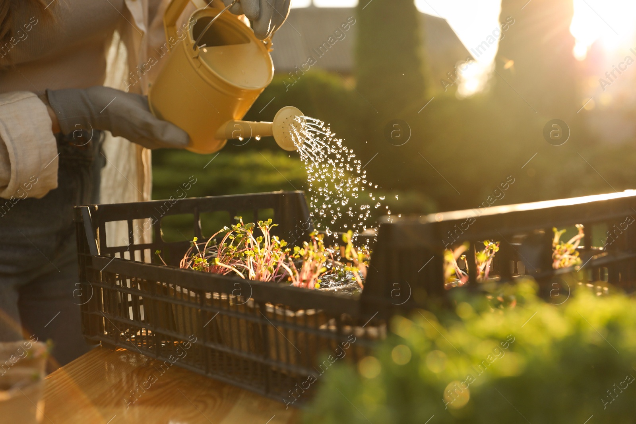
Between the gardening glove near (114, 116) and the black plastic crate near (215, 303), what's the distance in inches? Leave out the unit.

16.7

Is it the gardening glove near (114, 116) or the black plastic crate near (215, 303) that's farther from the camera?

gardening glove

